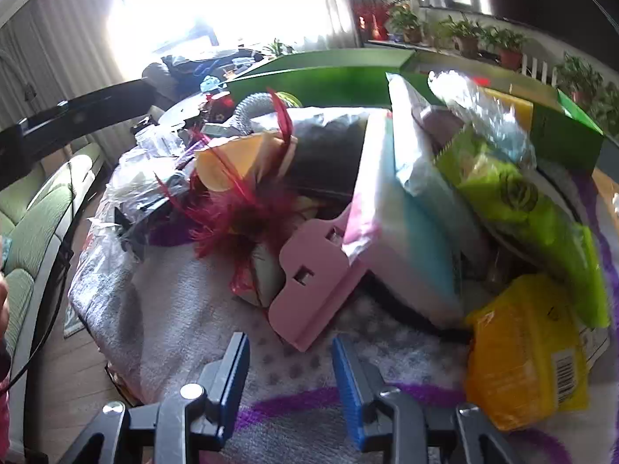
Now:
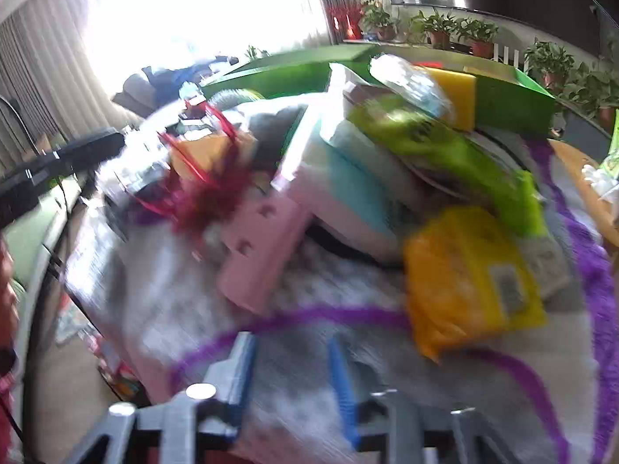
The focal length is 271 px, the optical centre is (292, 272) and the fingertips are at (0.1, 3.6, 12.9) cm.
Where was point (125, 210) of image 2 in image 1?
[140, 230]
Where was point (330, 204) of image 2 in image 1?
[404, 270]
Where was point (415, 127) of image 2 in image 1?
[507, 186]
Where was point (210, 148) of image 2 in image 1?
[248, 156]
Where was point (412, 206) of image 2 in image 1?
[474, 260]
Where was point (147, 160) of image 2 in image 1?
[168, 165]
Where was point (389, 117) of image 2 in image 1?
[479, 168]
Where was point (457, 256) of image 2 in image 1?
[526, 341]
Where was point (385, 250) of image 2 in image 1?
[448, 318]
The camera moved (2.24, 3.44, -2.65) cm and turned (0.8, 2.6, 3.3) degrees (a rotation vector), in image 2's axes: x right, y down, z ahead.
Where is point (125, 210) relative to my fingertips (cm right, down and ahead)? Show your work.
Match in image 1: (140, 230)
Lens distortion: too large to triangulate
Estimated depth ≈ 21.4 cm
Right of the camera ≈ -15.7 cm
Down from the camera ≈ -5.8 cm
Offset = (right, down, depth) - fingertips = (-15.7, -5.8, 21.4) - (0.1, 3.6, 12.9) = (-15.8, -9.4, 8.5) cm
Would closing now pinch that exact spot? no
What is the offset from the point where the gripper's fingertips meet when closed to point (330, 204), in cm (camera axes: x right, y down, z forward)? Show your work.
Match in image 1: (404, 270)
Lens distortion: small
Corrected for the turn = (404, 270) rotated by (-0.8, -2.6, -3.3) degrees = (390, 268)
Disparity in y = 268 - 204 = 64 px
Pixels from centre = 268 - 272 = -4 px
Depth = (focal length * move down - pixels from centre * move ahead) / disparity = (271 * 3.44 - (-4) * (-2.65)) / 64 = (932.24 - 10.6) / 64 = 921.64 / 64 = 14.4 cm
Right of the camera = (x - centre x) * depth / focal length = (330 - 292) * 14.4 / 271 = 2.0 cm
Down from the camera = (y - centre y) * depth / focal length = (204 - 272) * 14.4 / 271 = -3.6 cm
Offset = (right, down, depth) - fingertips = (2.0, -3.6, 14.4) - (0.1, 3.6, 12.9) = (1.9, -7.2, 1.5) cm
Would closing now pinch that exact spot? no
